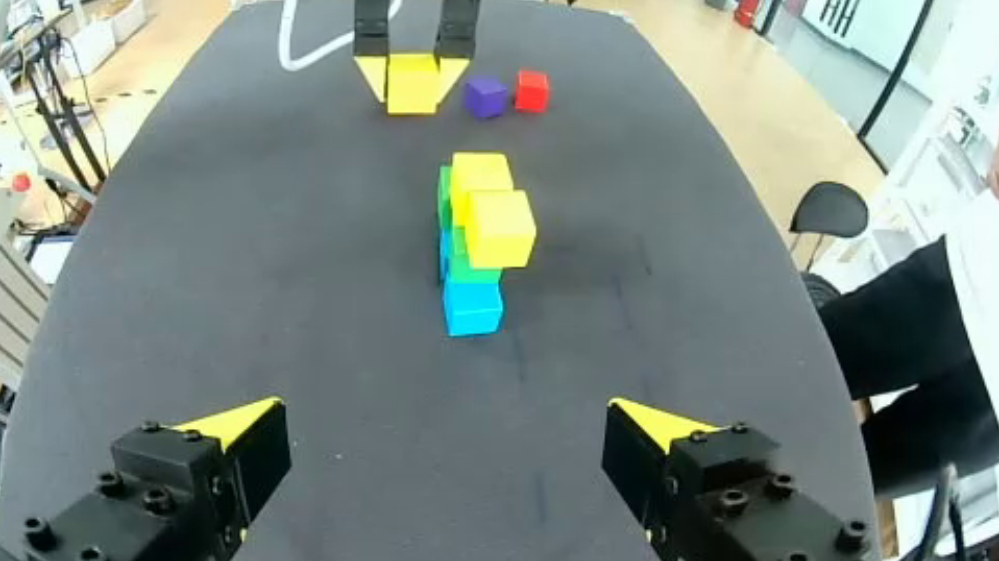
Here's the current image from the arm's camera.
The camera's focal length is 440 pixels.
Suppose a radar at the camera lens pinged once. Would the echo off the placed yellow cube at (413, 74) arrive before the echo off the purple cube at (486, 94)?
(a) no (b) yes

(b)

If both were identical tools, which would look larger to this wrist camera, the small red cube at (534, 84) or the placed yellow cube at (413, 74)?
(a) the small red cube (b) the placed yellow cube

(b)

